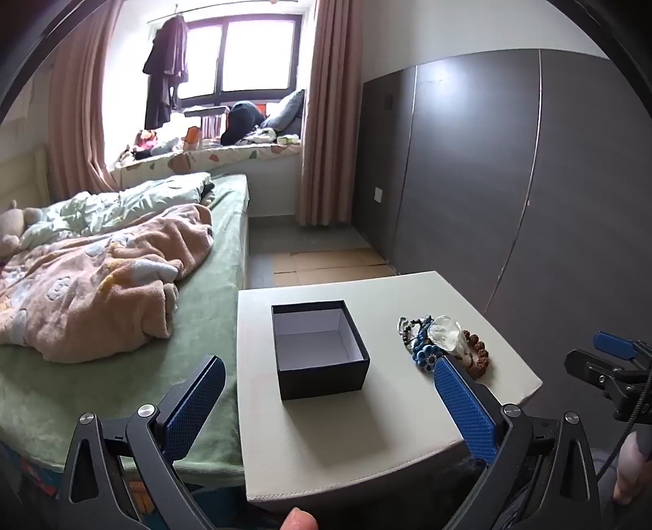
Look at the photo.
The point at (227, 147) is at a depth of 1.503 m.
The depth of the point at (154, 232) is 0.469 m.
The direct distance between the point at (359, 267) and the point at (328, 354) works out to 1.147 m.
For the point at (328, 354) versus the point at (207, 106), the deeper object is the point at (207, 106).
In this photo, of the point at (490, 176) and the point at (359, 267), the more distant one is the point at (359, 267).
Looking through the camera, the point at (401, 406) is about 0.275 m away.
